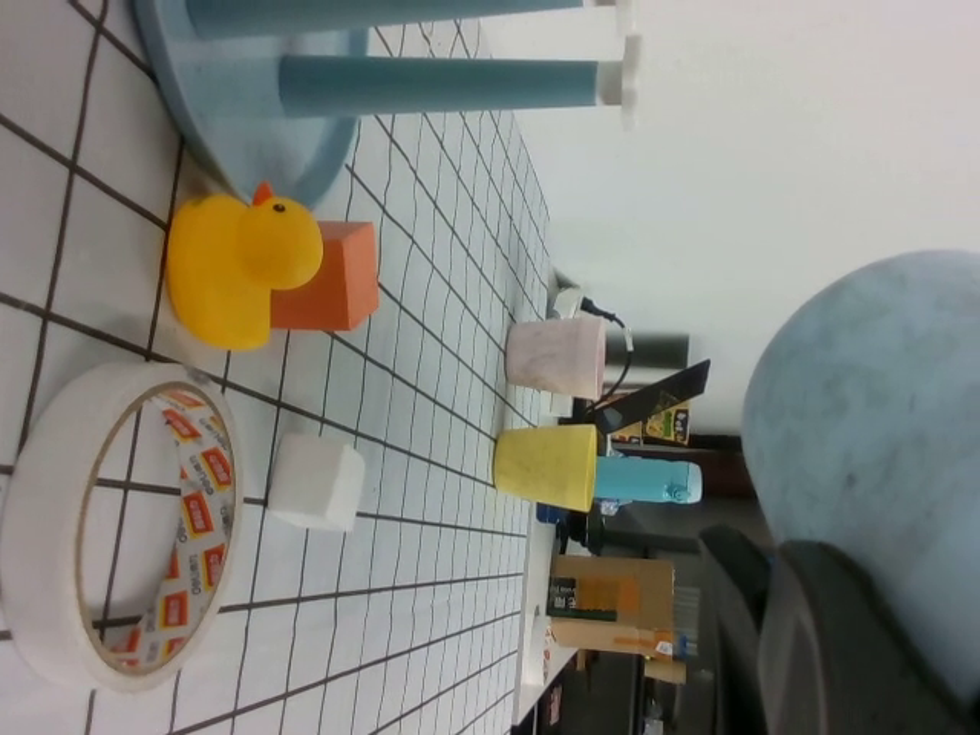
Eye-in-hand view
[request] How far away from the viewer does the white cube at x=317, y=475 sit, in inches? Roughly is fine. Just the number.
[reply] 15
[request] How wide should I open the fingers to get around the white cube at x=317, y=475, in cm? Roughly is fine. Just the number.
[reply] 4
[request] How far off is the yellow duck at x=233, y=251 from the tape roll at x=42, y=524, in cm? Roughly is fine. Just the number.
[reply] 10
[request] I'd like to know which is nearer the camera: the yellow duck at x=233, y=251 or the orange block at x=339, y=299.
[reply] yellow duck
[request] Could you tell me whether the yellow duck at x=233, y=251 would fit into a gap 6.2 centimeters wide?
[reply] yes
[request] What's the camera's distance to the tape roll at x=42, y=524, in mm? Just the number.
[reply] 230
